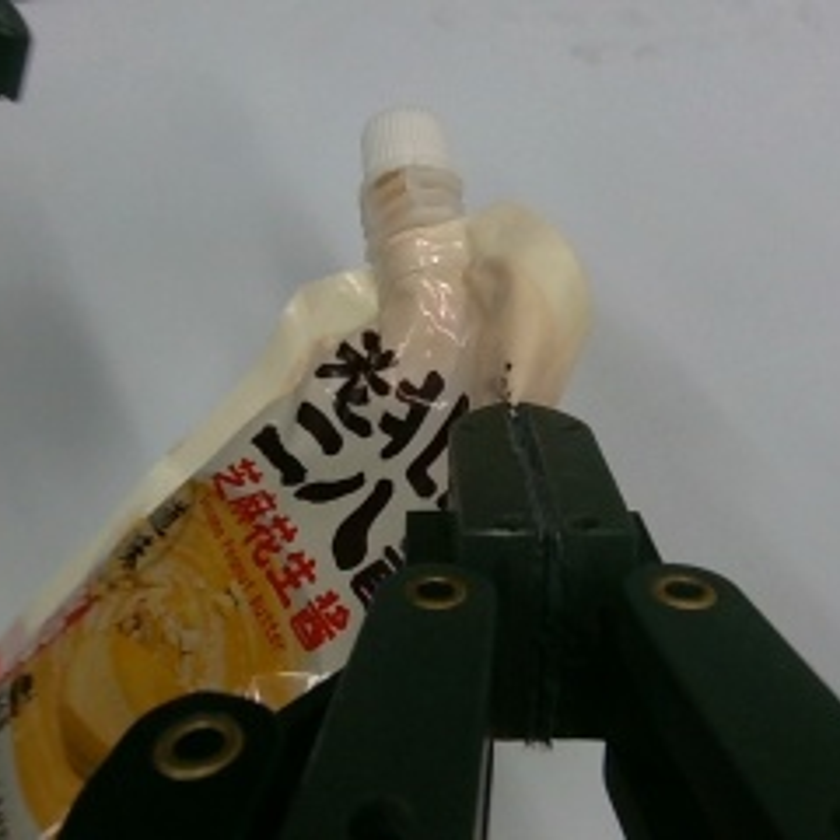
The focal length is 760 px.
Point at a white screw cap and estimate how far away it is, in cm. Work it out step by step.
Location: (404, 141)
Opposite edges: (360, 147), (443, 136)
Apparent span = √((443 - 360)² + (147 - 136)²) = 84 px
Real span ≈ 1.5 cm
Depth = focal length · real span / apparent span = 760 · 1.5 / 84 = 13.6 cm
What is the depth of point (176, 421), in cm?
19.4
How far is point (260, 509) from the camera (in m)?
0.12
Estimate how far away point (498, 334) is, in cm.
11.2
